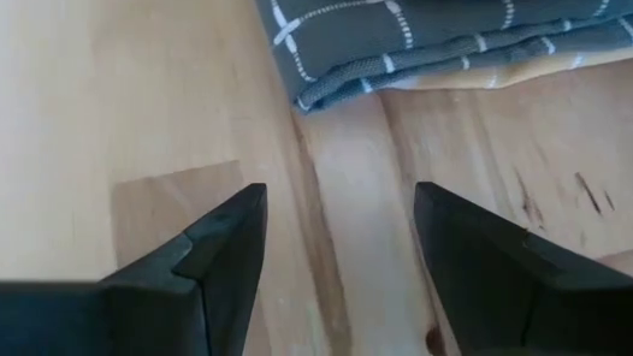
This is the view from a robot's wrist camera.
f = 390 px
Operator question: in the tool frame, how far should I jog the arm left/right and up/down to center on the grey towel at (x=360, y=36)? 5 mm to the right and 44 mm up
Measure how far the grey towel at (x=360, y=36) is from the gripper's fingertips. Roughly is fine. 49 mm
